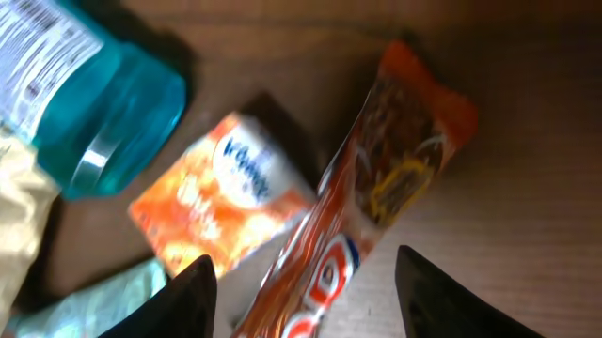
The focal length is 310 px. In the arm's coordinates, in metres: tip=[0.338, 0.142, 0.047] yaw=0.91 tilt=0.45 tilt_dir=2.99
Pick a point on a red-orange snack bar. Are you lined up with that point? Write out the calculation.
Red-orange snack bar: at (377, 188)
Going straight down, the gripper lands at: (315, 250)
Error right in the picture ≈ 0.024 m
Error up in the picture ≈ 0.026 m
Picture right, in the arm's axes = (cos(yaw), sin(yaw)) = (cos(0.91), sin(0.91)) = (0.614, 0.790)
Picture up, in the arm's axes = (-sin(yaw), cos(yaw)) = (-0.790, 0.614)
Move = error right * picture right + error up * picture up = 0.024 * (0.614, 0.790) + 0.026 * (-0.790, 0.614) = (-0.006, 0.035) m
Goal = tip + move = (0.338, 0.142) + (-0.006, 0.035) = (0.332, 0.177) m
Distance to move = sqrt((-0.006)^2 + 0.035^2) = 0.036 m
Lined up (within 0.02 m)? 0.036 >= 0.02, so no
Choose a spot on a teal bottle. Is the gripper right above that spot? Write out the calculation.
Teal bottle: at (103, 103)
Going straight down, the gripper lands at: (315, 250)
Error right in the picture ≈ -0.093 m
Error up in the picture ≈ 0.062 m
Picture right, in the arm's axes = (cos(yaw), sin(yaw)) = (cos(0.91), sin(0.91)) = (0.614, 0.790)
Picture up, in the arm's axes = (-sin(yaw), cos(yaw)) = (-0.790, 0.614)
Move = error right * picture right + error up * picture up = -0.093 * (0.614, 0.790) + 0.062 * (-0.790, 0.614) = (-0.106, -0.035) m
Goal = tip + move = (0.338, 0.142) + (-0.106, -0.035) = (0.232, 0.107) m
Distance to move = sqrt((-0.106)^2 + (-0.035)^2) = 0.112 m
Lined up (within 0.02 m)? 0.112 >= 0.02, so no
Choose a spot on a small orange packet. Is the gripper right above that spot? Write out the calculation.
Small orange packet: at (221, 196)
Going straight down, the gripper lands at: (315, 250)
Error right in the picture ≈ -0.040 m
Error up in the picture ≈ 0.021 m
Picture right, in the arm's axes = (cos(yaw), sin(yaw)) = (cos(0.91), sin(0.91)) = (0.614, 0.790)
Picture up, in the arm's axes = (-sin(yaw), cos(yaw)) = (-0.790, 0.614)
Move = error right * picture right + error up * picture up = -0.040 * (0.614, 0.790) + 0.021 * (-0.790, 0.614) = (-0.041, -0.019) m
Goal = tip + move = (0.338, 0.142) + (-0.041, -0.019) = (0.297, 0.123) m
Distance to move = sqrt((-0.041)^2 + (-0.019)^2) = 0.045 m
Lined up (within 0.02 m)? 0.045 >= 0.02, so no
